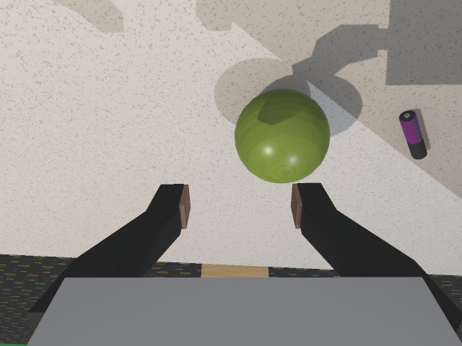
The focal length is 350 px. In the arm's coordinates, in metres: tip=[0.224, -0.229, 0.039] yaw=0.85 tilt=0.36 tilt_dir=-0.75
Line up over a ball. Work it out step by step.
Ball: at (282, 135)
Where the gripper would land: (240, 61)
Offset right in the image ≈ 0.023 m
Offset up in the image ≈ -0.014 m
Image right, in the arm's axes = (cos(yaw), sin(yaw)) = (cos(0.85), sin(0.85)) = (0.660, 0.751)
Image up, in the arm's axes = (-sin(yaw), cos(yaw)) = (-0.751, 0.660)
Move = offset right * image right + offset up * image up = 0.023 * (0.660, 0.751) + (-0.014) * (-0.751, 0.660) = (0.026, 0.008) m
Target = tip + move = (0.224, -0.229) + (0.026, 0.008) = (0.250, -0.221) m
Distance to move = sqrt(0.026^2 + 0.008^2) = 0.027 m
Already lined up (within 0.02 m)? 0.027 >= 0.02, so no
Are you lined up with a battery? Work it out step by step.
Battery: at (413, 134)
Where the gripper would land: (240, 61)
Offset right in the image ≈ 0.117 m
Offset up in the image ≈ -0.052 m
Image right, in the arm's axes = (cos(yaw), sin(yaw)) = (cos(0.85), sin(0.85)) = (0.660, 0.751)
Image up, in the arm's axes = (-sin(yaw), cos(yaw)) = (-0.751, 0.660)
Move = offset right * image right + offset up * image up = 0.117 * (0.660, 0.751) + (-0.052) * (-0.751, 0.660) = (0.116, 0.054) m
Target = tip + move = (0.224, -0.229) + (0.116, 0.054) = (0.340, -0.175) m
Distance to move = sqrt(0.116^2 + 0.054^2) = 0.128 m
Lined up (within 0.02 m)? 0.128 >= 0.02, so no
